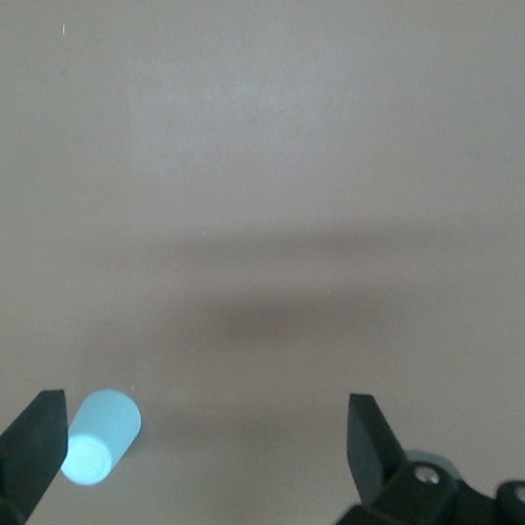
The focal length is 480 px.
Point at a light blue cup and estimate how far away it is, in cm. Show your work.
Location: (108, 420)
Opposite edges: (70, 478), (125, 395)
Apparent size = sqrt((125 - 70)^2 + (478 - 395)^2) = 100 px
True size: about 10.7 cm
Depth = focal length * true size / apparent size = 480 * 10.7 / 100 = 51.4 cm
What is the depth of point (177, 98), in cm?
51.0
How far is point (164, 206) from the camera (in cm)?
52.8
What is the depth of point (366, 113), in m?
0.505
